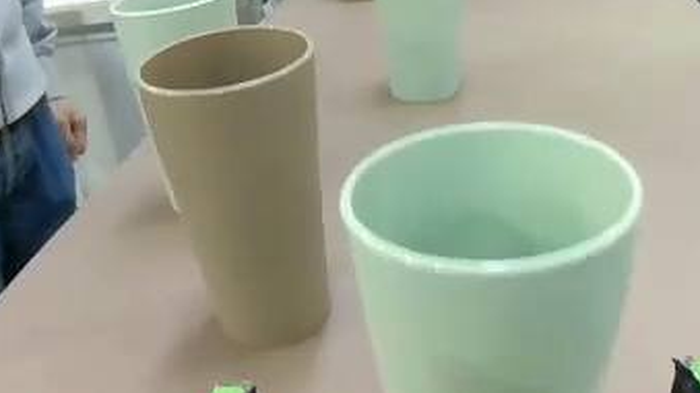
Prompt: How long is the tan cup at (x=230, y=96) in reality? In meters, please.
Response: 0.17

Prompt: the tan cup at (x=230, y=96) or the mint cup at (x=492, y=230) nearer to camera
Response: mint cup

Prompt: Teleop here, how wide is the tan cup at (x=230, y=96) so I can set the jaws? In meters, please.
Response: 0.07

